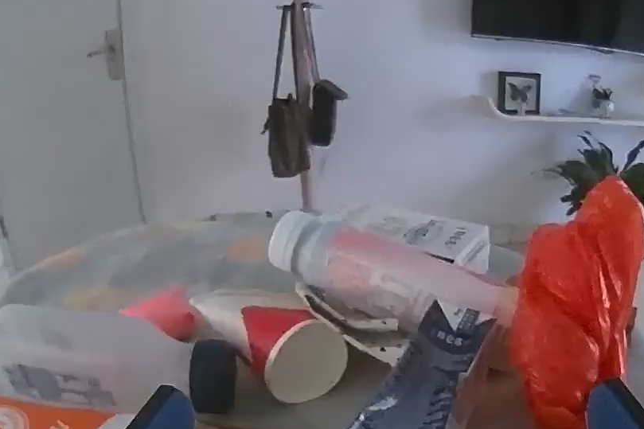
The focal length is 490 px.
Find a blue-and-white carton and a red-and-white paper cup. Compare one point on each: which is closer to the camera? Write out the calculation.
Blue-and-white carton: at (409, 426), depth ≈ 18.9 cm
Red-and-white paper cup: at (290, 354), depth ≈ 25.0 cm
Comparison: 18.9 < 25.0
Closer: blue-and-white carton
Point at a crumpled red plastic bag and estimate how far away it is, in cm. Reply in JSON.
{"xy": [580, 314], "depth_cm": 22.2}
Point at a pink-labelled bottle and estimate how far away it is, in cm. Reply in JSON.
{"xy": [377, 271], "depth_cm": 28.7}
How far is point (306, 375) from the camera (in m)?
0.261
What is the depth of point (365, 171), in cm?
193.3
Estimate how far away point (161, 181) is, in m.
1.812
